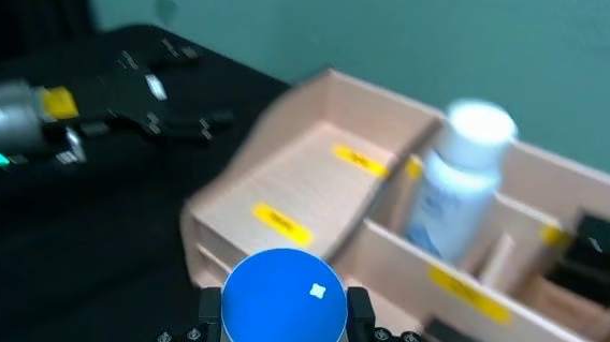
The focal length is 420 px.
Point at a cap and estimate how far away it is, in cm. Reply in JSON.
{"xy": [478, 133], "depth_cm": 22.1}
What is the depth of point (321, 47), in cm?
58.3
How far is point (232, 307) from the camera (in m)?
0.157
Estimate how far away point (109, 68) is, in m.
0.683
